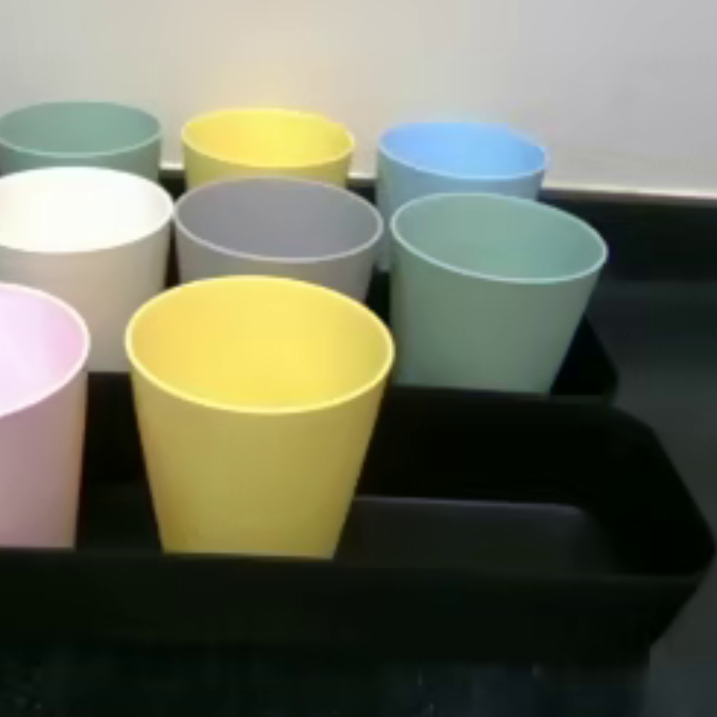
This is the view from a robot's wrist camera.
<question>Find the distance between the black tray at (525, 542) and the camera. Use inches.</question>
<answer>~13.5in</answer>
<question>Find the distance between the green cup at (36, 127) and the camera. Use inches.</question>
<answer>~18.2in</answer>
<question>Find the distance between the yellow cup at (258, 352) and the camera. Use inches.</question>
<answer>~12.6in</answer>
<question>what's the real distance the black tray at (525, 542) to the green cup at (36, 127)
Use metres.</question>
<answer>~0.301m</answer>
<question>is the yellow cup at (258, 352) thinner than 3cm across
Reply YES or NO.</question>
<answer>NO</answer>
